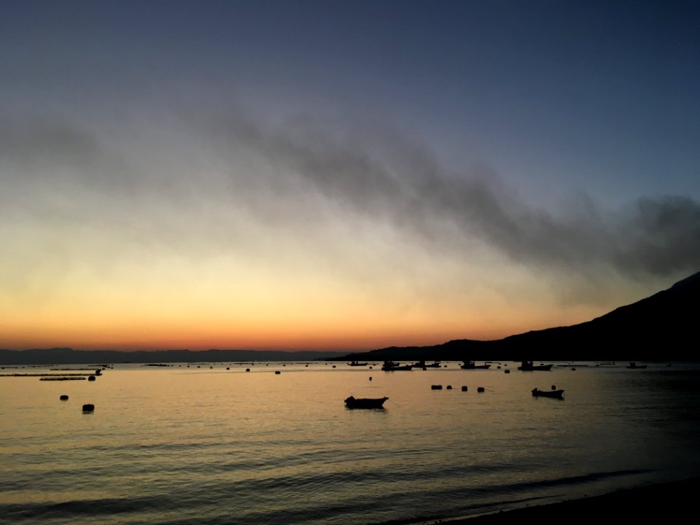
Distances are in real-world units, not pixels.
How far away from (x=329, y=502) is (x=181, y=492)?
27.3 feet

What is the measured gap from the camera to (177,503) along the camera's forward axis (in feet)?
83.0

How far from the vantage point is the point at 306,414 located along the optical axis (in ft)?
212

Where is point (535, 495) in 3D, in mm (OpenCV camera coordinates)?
(9554, 11994, 25500)

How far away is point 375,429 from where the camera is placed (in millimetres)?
50812

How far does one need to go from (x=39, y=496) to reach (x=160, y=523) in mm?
9480

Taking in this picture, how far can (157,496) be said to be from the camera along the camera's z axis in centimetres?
2639

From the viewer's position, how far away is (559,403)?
7494 centimetres

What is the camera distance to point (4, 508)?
24.9 metres

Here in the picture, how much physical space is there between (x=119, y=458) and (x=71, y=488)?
8647mm

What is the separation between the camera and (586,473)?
30.5 meters

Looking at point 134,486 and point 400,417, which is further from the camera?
point 400,417

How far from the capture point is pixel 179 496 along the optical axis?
2645 centimetres

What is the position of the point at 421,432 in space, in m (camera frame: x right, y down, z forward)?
(6.97, 16.45, 48.06)

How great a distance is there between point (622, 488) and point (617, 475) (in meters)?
3.70

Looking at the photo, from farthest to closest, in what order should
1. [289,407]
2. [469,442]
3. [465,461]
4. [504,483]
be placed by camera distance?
[289,407]
[469,442]
[465,461]
[504,483]

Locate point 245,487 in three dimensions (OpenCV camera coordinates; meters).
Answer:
(-5.90, 12.69, 27.94)

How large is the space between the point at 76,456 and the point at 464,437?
31.6 meters

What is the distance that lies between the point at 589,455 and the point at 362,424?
958 inches

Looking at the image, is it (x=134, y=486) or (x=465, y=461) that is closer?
(x=134, y=486)

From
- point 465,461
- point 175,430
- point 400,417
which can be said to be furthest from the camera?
point 400,417

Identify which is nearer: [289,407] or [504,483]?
[504,483]

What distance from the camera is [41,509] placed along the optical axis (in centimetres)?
2484
